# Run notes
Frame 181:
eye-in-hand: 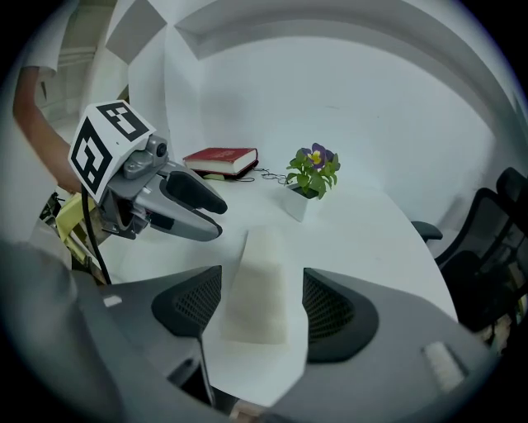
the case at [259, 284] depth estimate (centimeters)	15
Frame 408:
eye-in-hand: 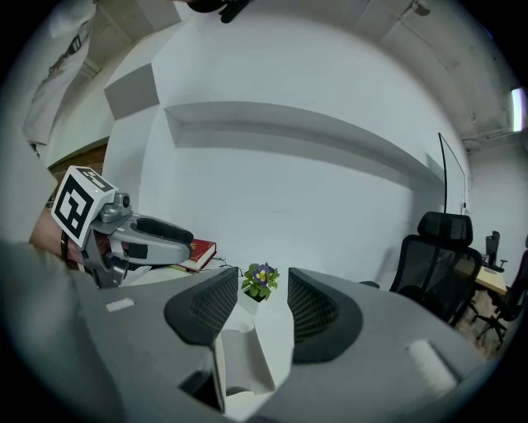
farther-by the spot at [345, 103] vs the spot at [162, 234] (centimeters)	21
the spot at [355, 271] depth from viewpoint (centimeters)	61
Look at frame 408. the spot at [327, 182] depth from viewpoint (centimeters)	57
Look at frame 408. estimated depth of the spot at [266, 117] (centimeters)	49
